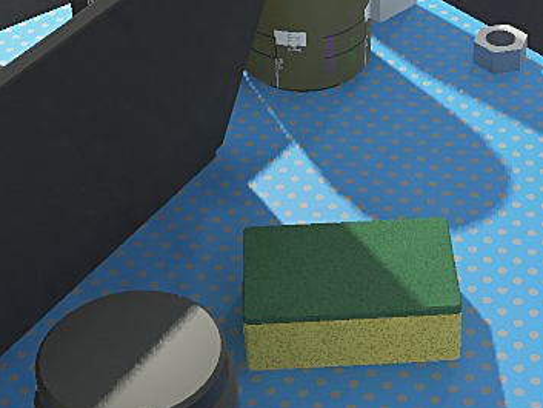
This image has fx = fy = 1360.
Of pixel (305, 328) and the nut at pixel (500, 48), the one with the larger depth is the nut at pixel (500, 48).
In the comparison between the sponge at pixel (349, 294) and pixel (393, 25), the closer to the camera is the sponge at pixel (349, 294).
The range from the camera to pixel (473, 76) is 89.6 cm.
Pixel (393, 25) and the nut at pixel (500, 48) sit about 9.3 cm from each other.
